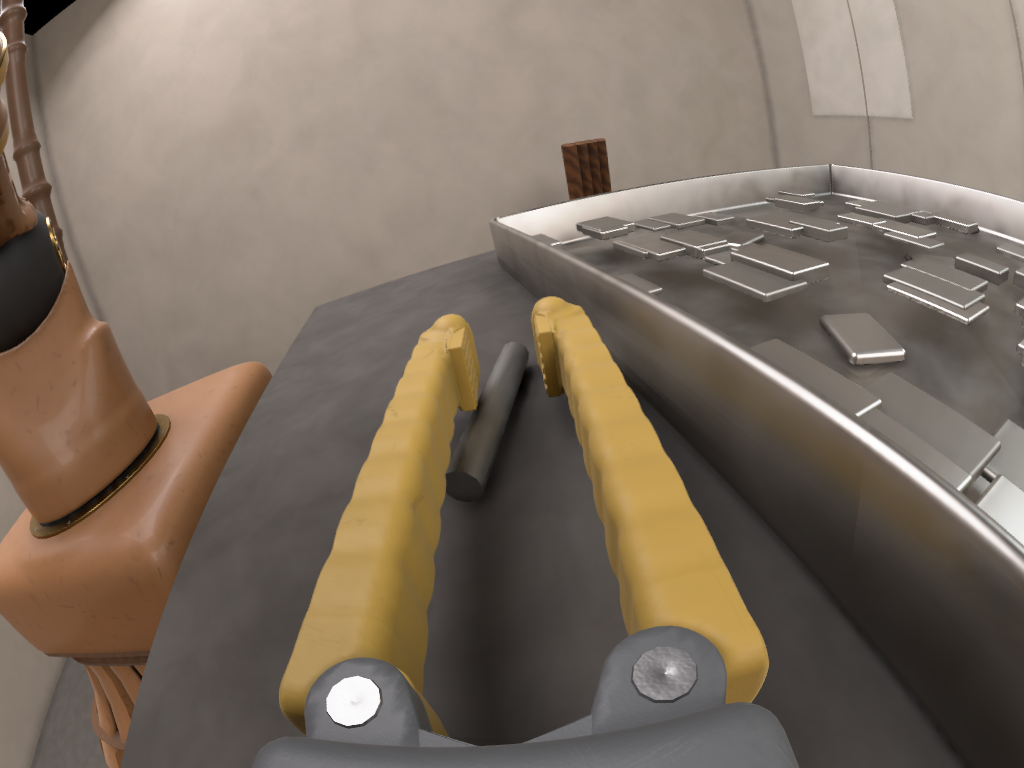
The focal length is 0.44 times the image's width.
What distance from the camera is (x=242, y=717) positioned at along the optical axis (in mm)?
105

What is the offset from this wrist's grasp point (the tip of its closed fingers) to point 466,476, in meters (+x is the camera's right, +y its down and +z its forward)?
(-0.015, 0.057, -0.054)

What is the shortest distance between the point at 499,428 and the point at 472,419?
0.013 m

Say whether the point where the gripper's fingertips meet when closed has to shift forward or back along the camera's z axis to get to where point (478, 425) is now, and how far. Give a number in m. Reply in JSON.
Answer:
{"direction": "back", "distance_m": 0.028}

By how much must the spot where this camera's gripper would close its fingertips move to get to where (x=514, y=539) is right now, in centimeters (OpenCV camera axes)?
(0.4, 7.8, -7.0)

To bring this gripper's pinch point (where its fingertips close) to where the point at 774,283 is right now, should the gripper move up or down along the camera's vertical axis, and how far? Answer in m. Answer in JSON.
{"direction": "up", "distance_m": 0.039}

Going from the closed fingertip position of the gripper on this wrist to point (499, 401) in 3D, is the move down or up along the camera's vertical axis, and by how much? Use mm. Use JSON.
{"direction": "down", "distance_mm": 28}

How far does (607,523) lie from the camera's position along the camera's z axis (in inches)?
3.93

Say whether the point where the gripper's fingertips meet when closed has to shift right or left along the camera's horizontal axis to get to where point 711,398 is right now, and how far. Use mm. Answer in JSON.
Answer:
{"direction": "right", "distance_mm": 75}

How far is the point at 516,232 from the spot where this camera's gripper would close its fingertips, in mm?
192

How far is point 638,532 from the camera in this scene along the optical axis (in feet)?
0.270

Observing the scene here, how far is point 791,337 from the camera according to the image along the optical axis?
0.754 feet

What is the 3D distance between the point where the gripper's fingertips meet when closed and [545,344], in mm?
41

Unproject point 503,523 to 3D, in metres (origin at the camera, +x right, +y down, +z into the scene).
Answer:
(-0.003, 0.055, 0.172)

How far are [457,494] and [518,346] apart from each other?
0.380 ft

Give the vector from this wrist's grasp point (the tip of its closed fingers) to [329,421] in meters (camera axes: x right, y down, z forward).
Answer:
(-0.117, 0.044, 0.049)

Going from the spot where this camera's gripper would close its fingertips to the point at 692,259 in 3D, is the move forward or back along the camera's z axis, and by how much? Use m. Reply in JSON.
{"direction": "forward", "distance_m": 0.157}

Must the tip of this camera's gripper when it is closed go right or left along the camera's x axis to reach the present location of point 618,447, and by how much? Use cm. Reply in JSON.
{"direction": "right", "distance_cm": 3.0}

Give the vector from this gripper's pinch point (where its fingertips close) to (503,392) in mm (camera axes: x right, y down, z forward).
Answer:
(-1, 24, -1)
